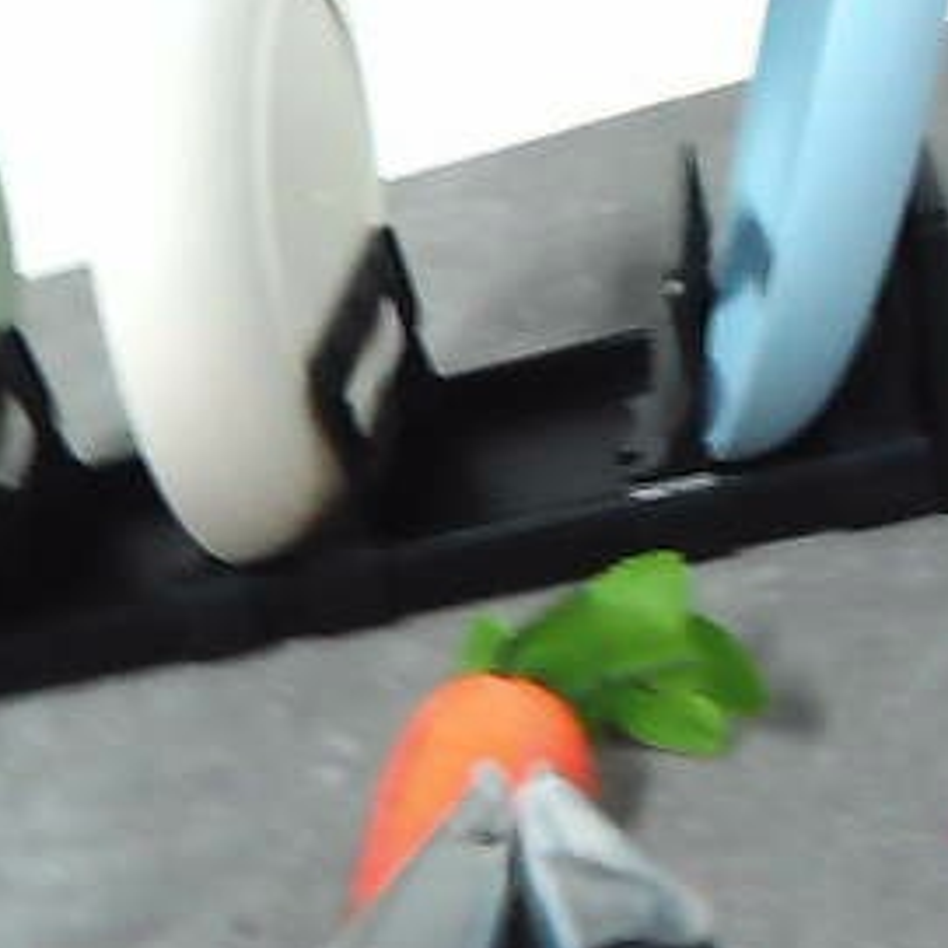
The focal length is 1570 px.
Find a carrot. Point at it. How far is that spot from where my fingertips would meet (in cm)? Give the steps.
Where the fingertips would meet: pixel (516, 820), depth ≈ 13.4 cm
Carrot: pixel (617, 659), depth ≈ 36.4 cm
Ahead = object depth - fingertip depth = 36.4 - 13.4 = 23.0 cm
Right of the fingertips ≈ 2.3 cm
Down from the fingertips ≈ 0.7 cm
Straight-line distance = √(ahead² + right² + down²) = √(23.0² + 2.3² + 0.7²) = 23.1 cm
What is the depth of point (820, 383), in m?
0.361
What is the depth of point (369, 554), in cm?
42.3
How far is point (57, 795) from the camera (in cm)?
41.1
